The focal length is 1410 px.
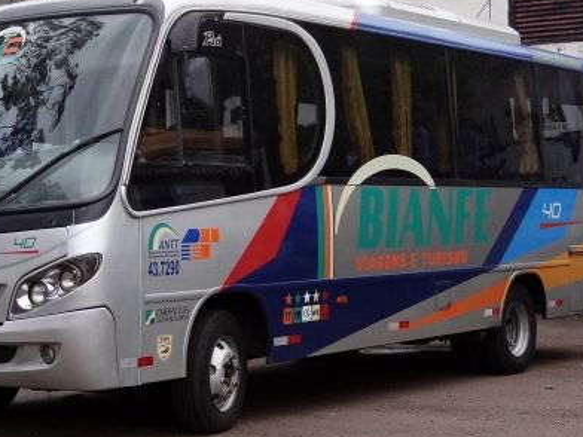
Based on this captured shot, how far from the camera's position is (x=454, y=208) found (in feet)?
40.4

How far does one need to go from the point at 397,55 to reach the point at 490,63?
1765 millimetres

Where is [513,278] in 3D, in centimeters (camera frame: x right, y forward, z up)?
(207, 1328, -56)

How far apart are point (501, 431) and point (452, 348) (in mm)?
4144

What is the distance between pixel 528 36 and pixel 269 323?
12.4 meters

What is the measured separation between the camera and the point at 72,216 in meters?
8.33

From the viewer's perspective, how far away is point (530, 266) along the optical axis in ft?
44.4

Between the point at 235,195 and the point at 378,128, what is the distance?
7.00 feet

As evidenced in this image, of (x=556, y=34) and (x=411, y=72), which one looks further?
(x=556, y=34)

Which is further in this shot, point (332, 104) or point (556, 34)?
point (556, 34)

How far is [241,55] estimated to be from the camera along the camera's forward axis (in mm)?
9712

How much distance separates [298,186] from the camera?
1017 centimetres

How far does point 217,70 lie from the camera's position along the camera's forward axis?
9462 mm

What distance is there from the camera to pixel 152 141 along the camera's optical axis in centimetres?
882

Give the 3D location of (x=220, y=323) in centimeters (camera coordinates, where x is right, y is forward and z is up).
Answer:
(-47, 938, -70)

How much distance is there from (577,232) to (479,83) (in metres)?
2.29

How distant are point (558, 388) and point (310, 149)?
3541mm

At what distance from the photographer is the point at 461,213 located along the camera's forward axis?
1242 cm

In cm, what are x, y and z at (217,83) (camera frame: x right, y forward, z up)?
(-49, 943, 90)

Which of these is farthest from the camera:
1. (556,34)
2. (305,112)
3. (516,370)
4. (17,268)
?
(556,34)

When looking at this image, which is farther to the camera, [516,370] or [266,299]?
[516,370]

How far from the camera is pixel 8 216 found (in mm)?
8407

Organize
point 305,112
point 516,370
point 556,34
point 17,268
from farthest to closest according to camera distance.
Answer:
point 556,34, point 516,370, point 305,112, point 17,268
